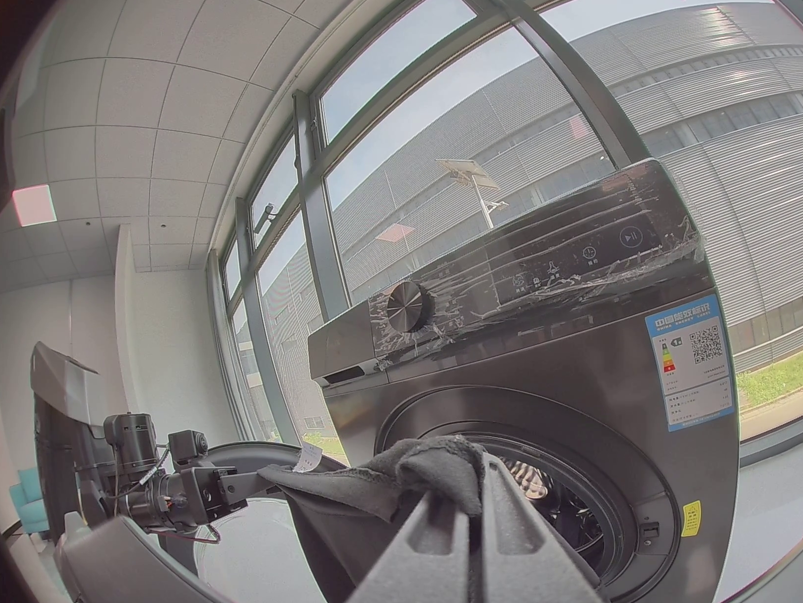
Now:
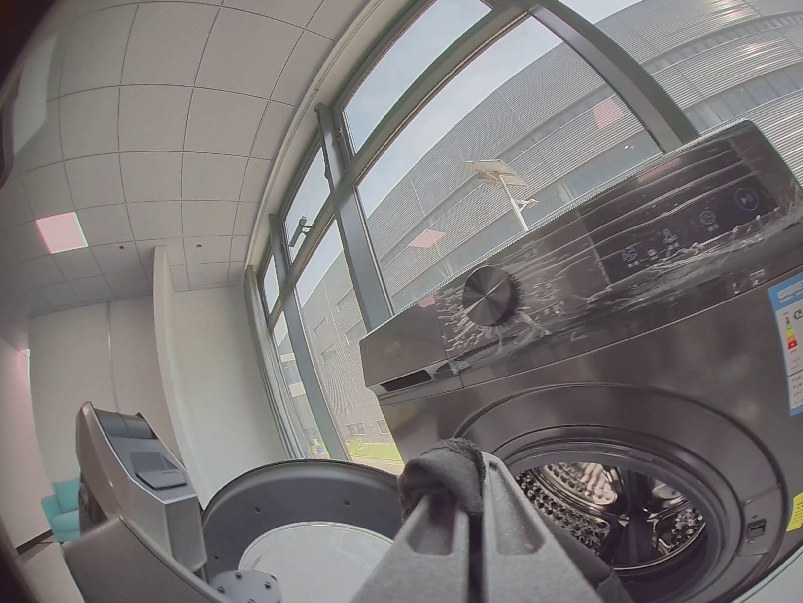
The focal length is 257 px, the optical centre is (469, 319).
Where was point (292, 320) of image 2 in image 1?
[252, 307]
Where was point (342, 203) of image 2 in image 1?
[309, 194]
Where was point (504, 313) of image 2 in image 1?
[417, 322]
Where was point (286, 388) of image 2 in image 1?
[244, 377]
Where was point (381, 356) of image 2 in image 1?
[324, 352]
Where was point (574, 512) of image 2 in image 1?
hidden
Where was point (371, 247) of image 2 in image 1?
[334, 240]
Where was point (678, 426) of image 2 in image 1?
[563, 430]
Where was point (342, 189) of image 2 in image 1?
[310, 180]
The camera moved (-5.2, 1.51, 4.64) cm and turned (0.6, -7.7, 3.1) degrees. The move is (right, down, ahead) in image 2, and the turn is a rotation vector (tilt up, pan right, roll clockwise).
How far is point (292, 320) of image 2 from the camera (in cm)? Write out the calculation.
In image 1: (252, 307)
Lens distortion: too large to triangulate
Depth ≈ 231.8 cm
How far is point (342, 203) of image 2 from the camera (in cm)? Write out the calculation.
In image 1: (309, 194)
Lens distortion: too large to triangulate
Depth ≈ 143.1 cm
